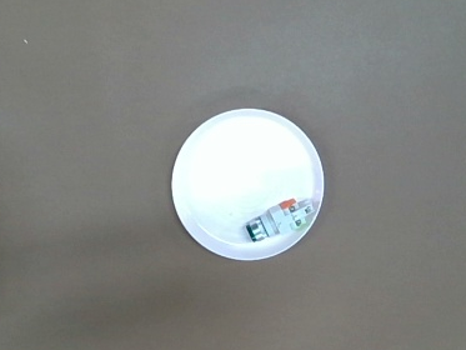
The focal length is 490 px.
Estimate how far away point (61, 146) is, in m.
0.60
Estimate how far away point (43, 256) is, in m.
0.62
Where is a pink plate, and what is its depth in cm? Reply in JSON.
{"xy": [223, 188], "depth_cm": 60.2}
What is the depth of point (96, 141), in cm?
60.1
